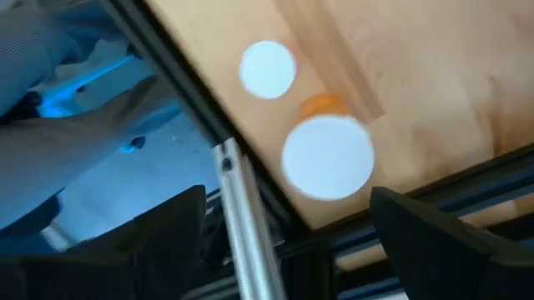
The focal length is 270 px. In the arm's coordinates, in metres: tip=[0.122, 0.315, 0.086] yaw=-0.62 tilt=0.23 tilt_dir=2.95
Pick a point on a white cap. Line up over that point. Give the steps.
White cap: pixel (329, 152)
Spot straight below the gripper: (300, 159)
Gap right in the picture ≈ 0.014 m
Gap up in the picture ≈ 0.005 m
Picture right, in the arm's axes = (cos(yaw), sin(yaw)) = (cos(-0.62), sin(-0.62)) = (0.814, -0.581)
Picture up, in the arm's axes = (-sin(yaw), cos(yaw)) = (0.581, 0.814)
Move = gap right · picture right + gap up · picture up = 0.014 · (0.814, -0.581) + 0.005 · (0.581, 0.814) = (0.014, -0.004) m
Target = tip + move = (0.122, 0.315) + (0.014, -0.004) = (0.136, 0.311) m
Length of the move = √(0.014² + (-0.004)²) = 0.015 m
Lined up before the move (within 0.02 m)? 0.015 < 0.02, so yes
